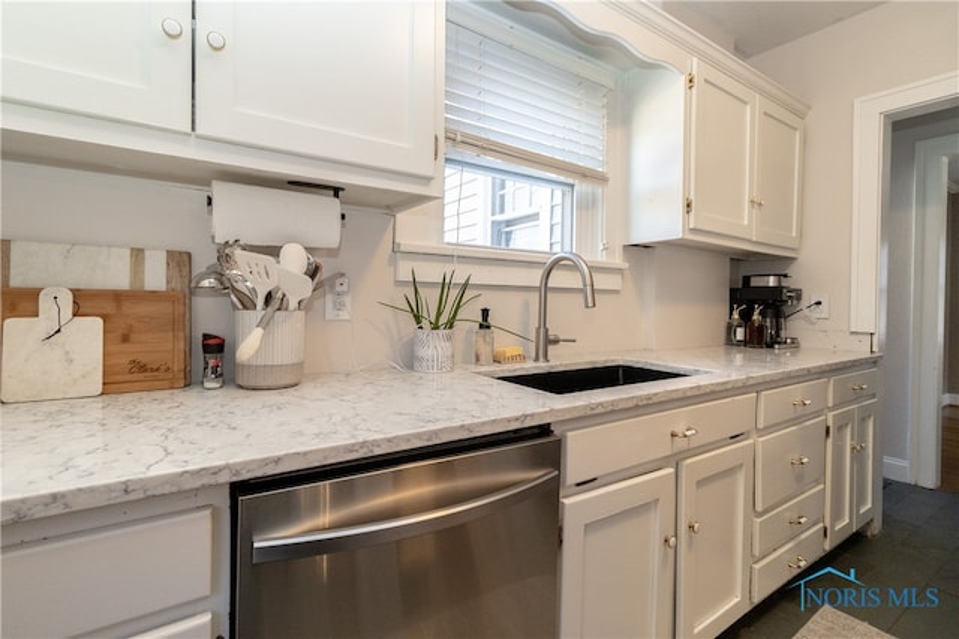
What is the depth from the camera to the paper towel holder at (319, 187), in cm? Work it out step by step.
Opposite edges: (286, 181), (342, 193)
Real span parallel to the image plane ~ 14.6 cm
Span in pixels = sqrt((342 - 286)**2 + (193 - 181)**2) = 57 px
Focal length ~ 450 px
Distance = focal length * real span / span in pixels = 450 * 14.6 / 57 = 115.3 cm
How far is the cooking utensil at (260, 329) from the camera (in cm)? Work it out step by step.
Opposite edges: (283, 291), (237, 362)
Real span parallel to the image plane ~ 16.8 cm
Span in pixels = sqrt((283 - 237)**2 + (362 - 291)**2) = 85 px
Distance = focal length * real span / span in pixels = 450 * 16.8 / 85 = 88.9 cm
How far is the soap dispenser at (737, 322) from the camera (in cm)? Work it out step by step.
Opposite edges: (737, 304), (735, 345)
Real span parallel to the image plane ~ 21.9 cm
Span in pixels = sqrt((737 - 735)**2 + (345 - 304)**2) = 41 px
Distance = focal length * real span / span in pixels = 450 * 21.9 / 41 = 240.4 cm
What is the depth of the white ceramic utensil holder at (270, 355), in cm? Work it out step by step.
Opposite edges: (258, 310), (258, 389)
Real span parallel to the image plane ~ 18.6 cm
Span in pixels = 389 - 310 = 79 px
Distance = focal length * real span / span in pixels = 450 * 18.6 / 79 = 105.9 cm
